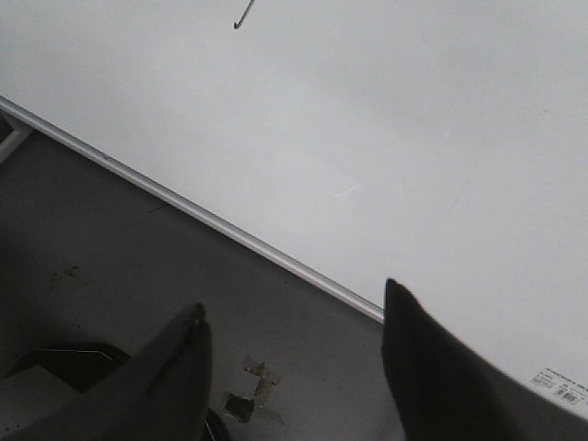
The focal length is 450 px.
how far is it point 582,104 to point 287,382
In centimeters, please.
That's roughly 95.9 centimeters.
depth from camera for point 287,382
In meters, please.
Approximately 1.111 meters.
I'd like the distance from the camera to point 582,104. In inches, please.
Maybe 12.5 inches.
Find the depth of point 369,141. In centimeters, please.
That's 39.1 centimeters.
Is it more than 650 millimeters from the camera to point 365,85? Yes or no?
No.
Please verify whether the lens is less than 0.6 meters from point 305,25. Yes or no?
Yes.
